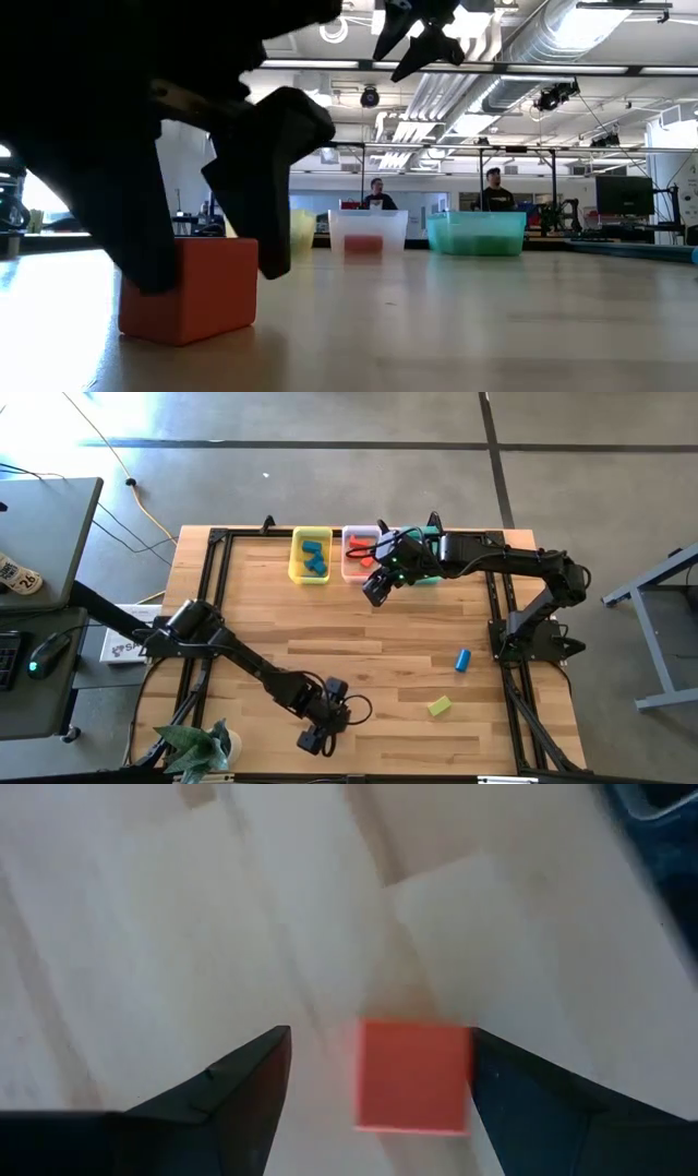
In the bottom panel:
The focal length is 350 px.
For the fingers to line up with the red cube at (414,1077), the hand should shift 6 millimetres right.
